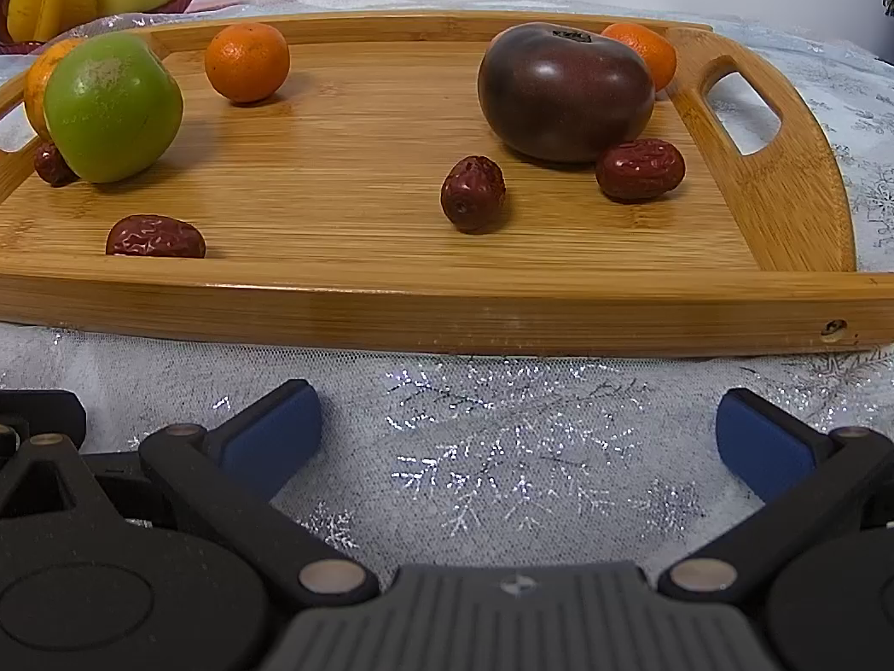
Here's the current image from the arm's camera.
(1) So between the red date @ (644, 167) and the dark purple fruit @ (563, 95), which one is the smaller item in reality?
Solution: The red date
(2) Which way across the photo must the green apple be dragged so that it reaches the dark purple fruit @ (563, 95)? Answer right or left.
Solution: Right
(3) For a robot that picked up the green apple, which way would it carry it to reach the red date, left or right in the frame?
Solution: Right
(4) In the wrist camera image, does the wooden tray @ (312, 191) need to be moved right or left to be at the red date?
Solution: Right
